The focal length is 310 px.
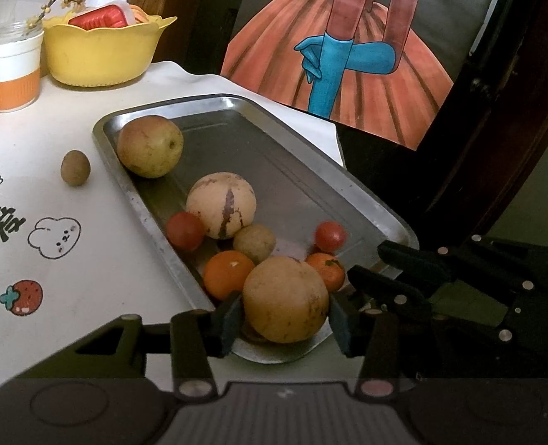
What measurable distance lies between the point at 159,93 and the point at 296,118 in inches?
8.35

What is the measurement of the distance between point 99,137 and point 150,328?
23.4 centimetres

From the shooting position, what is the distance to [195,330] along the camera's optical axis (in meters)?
0.095

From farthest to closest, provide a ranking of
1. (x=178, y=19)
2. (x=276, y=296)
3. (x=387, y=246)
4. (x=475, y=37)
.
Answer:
(x=475, y=37)
(x=178, y=19)
(x=387, y=246)
(x=276, y=296)

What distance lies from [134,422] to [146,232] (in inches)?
6.51

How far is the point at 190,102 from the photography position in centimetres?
34.1

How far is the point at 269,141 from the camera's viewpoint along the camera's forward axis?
0.339 meters

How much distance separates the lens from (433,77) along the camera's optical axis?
680 millimetres

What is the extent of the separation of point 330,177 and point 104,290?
0.230 m

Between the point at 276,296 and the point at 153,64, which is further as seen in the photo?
the point at 153,64

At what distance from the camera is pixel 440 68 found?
660 millimetres

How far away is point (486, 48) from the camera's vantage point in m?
0.600

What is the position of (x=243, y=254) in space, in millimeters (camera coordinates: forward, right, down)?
(183, -18, 19)

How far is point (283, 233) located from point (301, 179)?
82 mm

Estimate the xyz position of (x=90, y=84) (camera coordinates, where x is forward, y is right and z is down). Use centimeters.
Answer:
(33.4, -24.9, -18.6)

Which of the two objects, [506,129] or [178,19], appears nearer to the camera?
[178,19]

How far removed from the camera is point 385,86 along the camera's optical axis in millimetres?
710

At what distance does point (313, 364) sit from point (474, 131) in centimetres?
88.1

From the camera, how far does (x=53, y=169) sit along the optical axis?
8.58 inches

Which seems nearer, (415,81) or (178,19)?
(178,19)

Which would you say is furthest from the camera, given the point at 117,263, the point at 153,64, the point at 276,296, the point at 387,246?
the point at 153,64

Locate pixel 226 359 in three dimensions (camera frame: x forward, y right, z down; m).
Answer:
(0.155, -0.026, 0.074)

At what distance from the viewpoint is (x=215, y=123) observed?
34.3 centimetres
